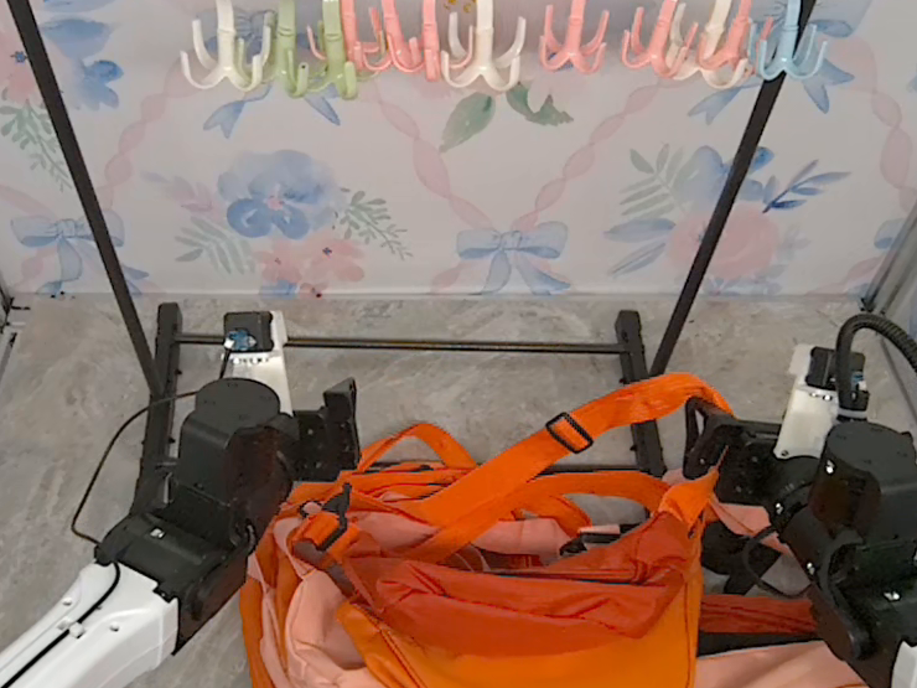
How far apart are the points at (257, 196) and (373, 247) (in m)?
0.164
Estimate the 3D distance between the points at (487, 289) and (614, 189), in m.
0.219
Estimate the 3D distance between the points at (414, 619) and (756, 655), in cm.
29.8
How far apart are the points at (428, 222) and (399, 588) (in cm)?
57.5
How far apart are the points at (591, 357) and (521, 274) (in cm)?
15.6
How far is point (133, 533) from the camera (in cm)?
60.1
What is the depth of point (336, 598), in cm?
84.7
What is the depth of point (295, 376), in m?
1.160
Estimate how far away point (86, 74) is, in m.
1.017
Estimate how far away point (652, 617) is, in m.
0.716
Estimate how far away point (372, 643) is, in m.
0.758
